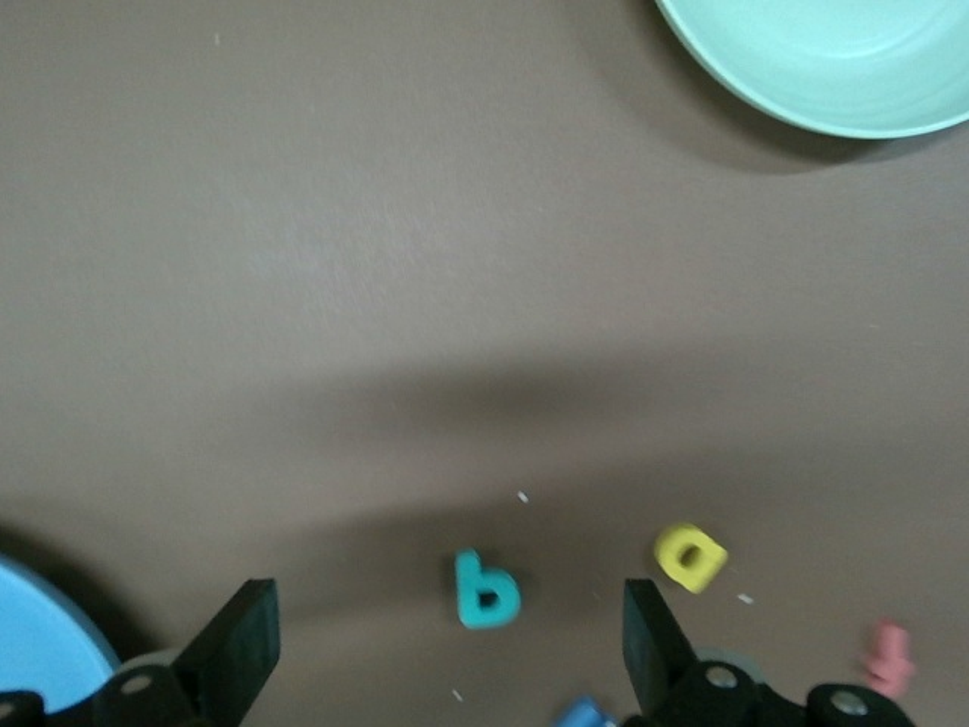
Which direction and how far sideways to align the fingertips with the blue plate near (863, 68)? Use cm. Number only. Count right as positive.
16.4
Could you estimate how far the blue plate near (863, 68) is from the camera? Use cm. Number only.
24.0
What up/down adjustment of the end effector, in its own frame, centers it on the blue plate near (863, 68)? Use cm. Number only. Use signs: + is down.
-17.9
